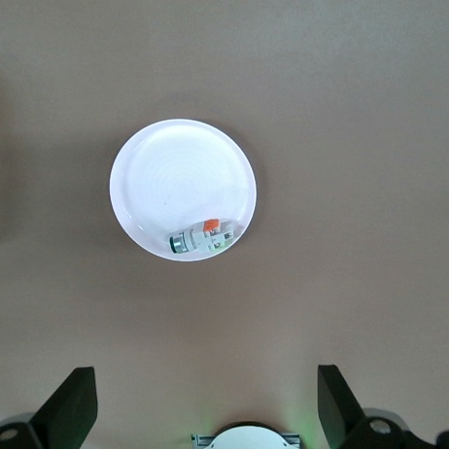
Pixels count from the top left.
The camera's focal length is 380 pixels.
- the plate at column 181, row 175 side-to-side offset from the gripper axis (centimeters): 5 left
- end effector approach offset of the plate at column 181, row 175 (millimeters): 325
